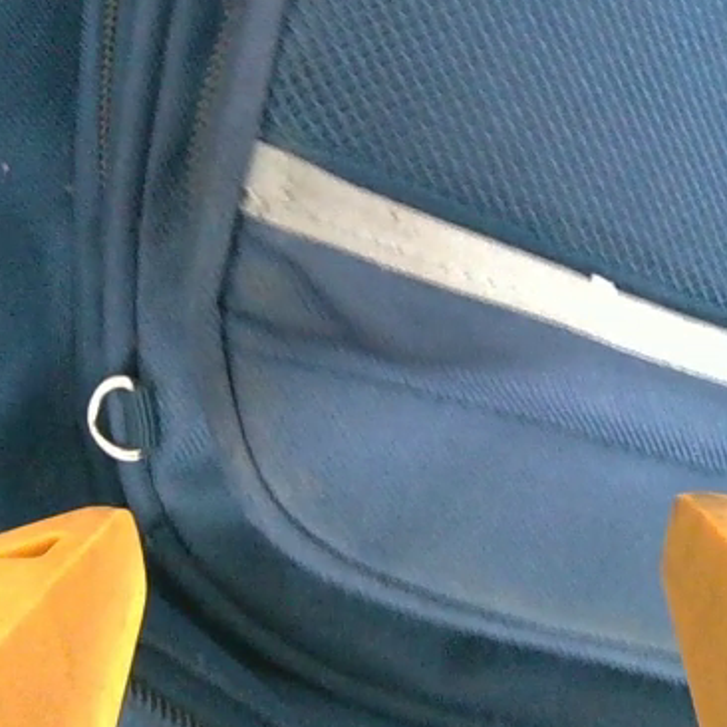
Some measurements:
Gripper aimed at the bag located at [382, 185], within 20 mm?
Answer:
no
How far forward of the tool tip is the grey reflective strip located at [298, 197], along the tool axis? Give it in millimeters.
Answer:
Approx. 24 mm.
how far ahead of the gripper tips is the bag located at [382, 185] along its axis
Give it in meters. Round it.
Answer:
Around 0.03 m to go.
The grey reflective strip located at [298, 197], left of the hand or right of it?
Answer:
left
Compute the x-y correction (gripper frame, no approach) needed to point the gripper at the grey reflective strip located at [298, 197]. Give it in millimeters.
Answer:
It's 13 mm left and 34 mm up in the gripper's frame.
